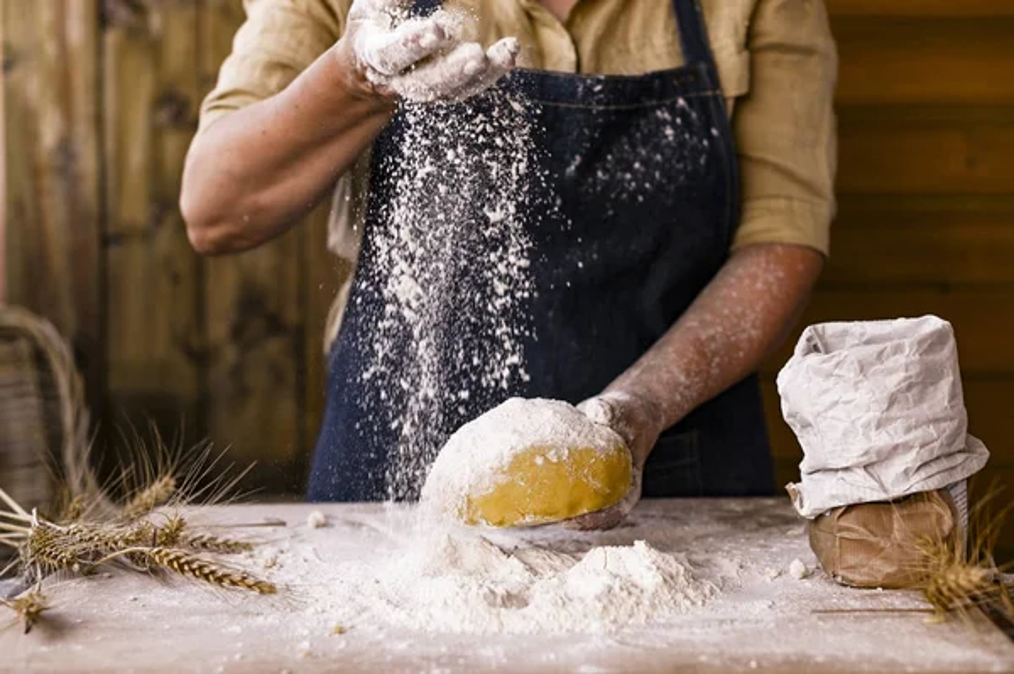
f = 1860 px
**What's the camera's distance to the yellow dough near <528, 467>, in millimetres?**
It's about 1425 millimetres away.

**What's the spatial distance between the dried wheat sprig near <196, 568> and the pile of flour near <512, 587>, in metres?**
0.237 metres or so.

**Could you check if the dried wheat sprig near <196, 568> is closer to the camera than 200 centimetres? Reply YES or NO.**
YES

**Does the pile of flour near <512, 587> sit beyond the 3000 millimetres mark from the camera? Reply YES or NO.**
NO

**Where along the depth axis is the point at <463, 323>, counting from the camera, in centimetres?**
About 174.8 centimetres.

